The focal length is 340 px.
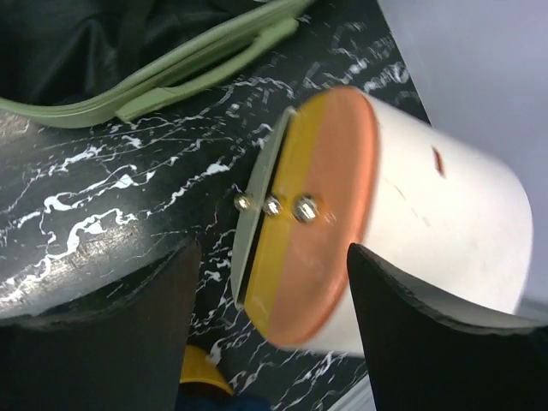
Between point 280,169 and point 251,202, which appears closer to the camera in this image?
point 280,169

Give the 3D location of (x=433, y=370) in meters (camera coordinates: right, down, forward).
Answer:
(0.032, 0.033, 0.067)

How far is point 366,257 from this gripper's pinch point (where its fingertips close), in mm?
44

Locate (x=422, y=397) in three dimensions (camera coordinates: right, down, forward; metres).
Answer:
(0.033, 0.043, 0.075)

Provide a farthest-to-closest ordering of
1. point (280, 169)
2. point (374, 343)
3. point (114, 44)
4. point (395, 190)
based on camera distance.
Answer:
1. point (114, 44)
2. point (280, 169)
3. point (395, 190)
4. point (374, 343)

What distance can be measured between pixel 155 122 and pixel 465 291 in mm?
363

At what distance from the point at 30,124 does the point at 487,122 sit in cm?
57.3

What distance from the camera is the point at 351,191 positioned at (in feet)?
0.693

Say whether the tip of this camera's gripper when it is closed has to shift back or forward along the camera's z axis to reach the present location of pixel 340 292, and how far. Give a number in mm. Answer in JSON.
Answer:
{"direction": "forward", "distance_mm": 58}

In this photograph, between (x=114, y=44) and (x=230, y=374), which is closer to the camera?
(x=114, y=44)

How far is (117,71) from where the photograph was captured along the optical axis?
32.5 cm

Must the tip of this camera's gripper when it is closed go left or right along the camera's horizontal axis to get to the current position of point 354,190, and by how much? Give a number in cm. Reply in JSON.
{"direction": "right", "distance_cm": 5.0}

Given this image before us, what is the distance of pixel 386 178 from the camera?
0.211m

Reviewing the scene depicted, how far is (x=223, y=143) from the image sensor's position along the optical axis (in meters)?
0.430

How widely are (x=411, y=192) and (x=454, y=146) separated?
2.86 inches

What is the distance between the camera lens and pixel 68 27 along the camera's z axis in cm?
34.3

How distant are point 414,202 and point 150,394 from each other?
187 mm

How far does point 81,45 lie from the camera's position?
33.8cm

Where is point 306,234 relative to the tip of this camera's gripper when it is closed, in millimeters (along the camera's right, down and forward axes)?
(23, -1, 96)

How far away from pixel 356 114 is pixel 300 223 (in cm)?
8.7

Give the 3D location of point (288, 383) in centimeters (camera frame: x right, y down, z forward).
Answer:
(1.6, 24.5, 46.9)

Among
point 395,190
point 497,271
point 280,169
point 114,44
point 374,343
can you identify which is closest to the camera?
point 374,343

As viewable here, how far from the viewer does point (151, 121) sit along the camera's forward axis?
15.72 inches

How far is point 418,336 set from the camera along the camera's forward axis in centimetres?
7.4

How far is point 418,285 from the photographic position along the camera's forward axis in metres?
0.094

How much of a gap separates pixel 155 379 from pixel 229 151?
36.1cm

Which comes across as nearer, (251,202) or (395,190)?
(395,190)
